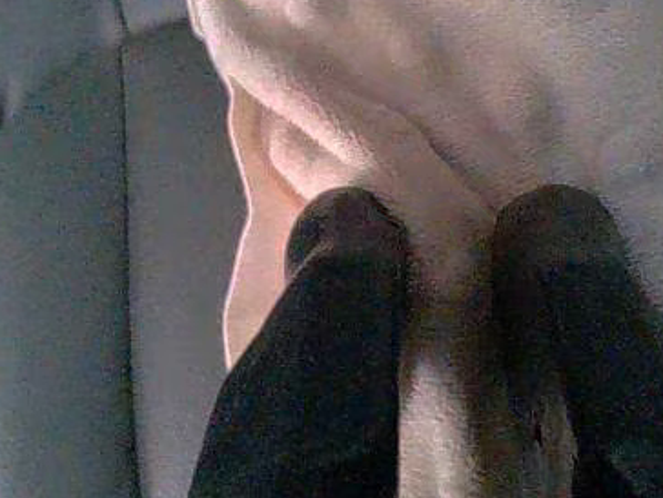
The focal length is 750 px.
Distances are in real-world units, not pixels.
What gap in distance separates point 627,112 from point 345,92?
41 mm

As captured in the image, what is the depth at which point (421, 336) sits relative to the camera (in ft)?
0.301

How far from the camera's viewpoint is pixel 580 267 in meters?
0.075

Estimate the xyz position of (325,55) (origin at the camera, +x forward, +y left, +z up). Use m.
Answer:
(0.114, 0.001, 0.030)

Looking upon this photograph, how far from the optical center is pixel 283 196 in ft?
0.400

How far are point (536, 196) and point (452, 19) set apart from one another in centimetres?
3.4

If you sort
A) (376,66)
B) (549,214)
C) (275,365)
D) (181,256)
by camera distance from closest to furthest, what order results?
(275,365), (549,214), (376,66), (181,256)

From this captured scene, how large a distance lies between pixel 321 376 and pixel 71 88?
21.8 centimetres

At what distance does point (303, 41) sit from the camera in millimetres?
116

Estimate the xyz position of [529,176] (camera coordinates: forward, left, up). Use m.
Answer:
(0.101, -0.028, 0.010)

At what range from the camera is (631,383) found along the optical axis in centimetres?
6.1

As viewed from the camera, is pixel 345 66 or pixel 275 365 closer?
pixel 275 365

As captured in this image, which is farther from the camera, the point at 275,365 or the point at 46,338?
the point at 46,338

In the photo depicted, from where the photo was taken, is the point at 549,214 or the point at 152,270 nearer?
the point at 549,214

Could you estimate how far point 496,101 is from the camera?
0.105m

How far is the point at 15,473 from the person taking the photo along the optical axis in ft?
0.717

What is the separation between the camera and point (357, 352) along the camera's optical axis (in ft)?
0.217

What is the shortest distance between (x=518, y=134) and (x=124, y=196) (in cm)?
15.7

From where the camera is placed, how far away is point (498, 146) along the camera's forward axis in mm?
104

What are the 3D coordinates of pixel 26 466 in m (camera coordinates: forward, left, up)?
(0.218, 0.084, -0.059)

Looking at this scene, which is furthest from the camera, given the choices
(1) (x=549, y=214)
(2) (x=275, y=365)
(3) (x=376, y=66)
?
(3) (x=376, y=66)

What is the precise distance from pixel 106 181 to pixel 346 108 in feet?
0.481
